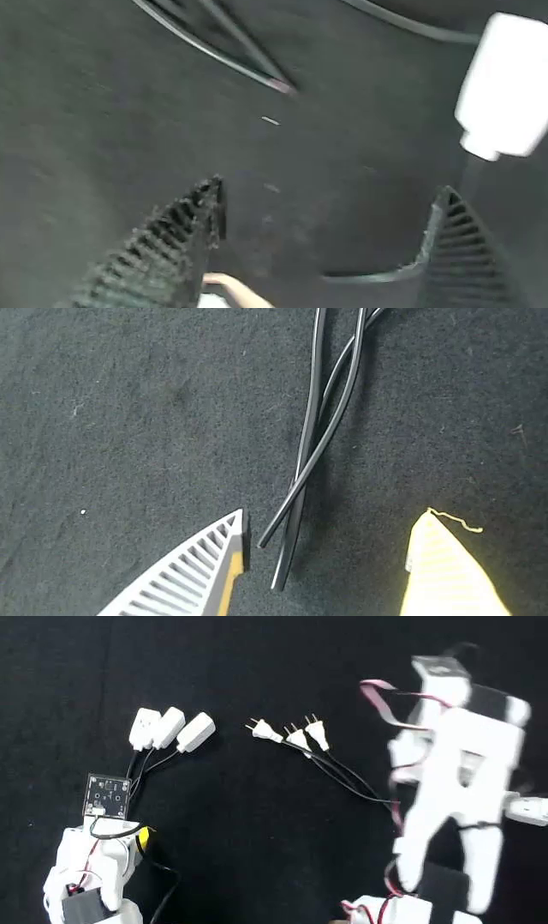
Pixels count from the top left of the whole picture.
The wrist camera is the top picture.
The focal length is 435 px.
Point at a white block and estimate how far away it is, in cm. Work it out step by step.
Location: (516, 82)
Opposite edges: (487, 159), (542, 22)
Size in the image = √((542 - 487)² + (159 - 22)²) = 148 px
Real size ≈ 6.5 cm
Depth = focal length · real size / size in the image = 435 · 6.5 / 148 = 19.1 cm
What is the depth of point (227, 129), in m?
0.213
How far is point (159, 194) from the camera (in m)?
0.233
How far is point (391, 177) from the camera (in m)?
0.220
